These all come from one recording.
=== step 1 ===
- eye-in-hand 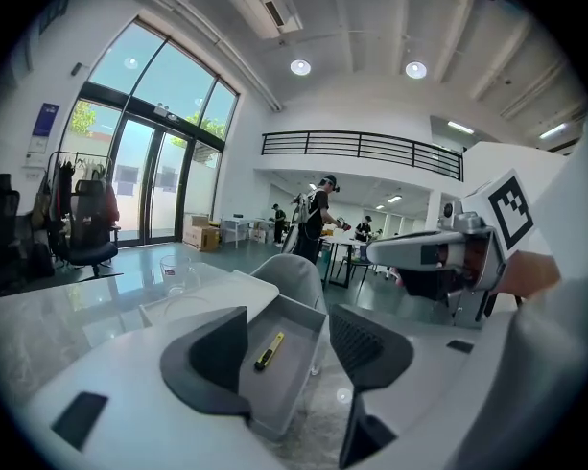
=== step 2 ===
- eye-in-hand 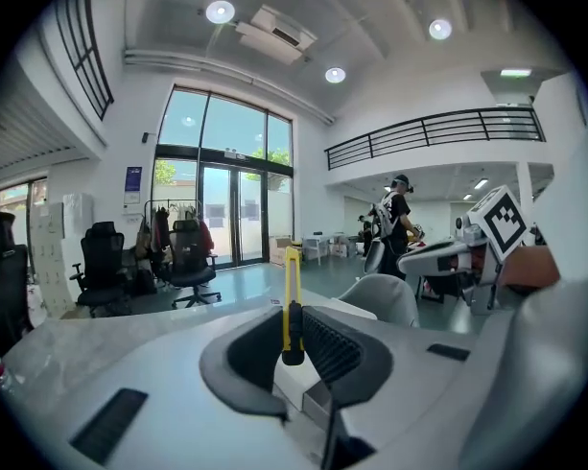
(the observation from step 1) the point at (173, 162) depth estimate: 2.29 meters
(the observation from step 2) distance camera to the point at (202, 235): 1.87 meters
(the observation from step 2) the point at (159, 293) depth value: 1.63 meters
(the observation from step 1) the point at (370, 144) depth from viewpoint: 3.30 meters
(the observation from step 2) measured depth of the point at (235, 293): 2.02 meters
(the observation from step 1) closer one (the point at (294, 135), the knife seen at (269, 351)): The knife seen at (269, 351)
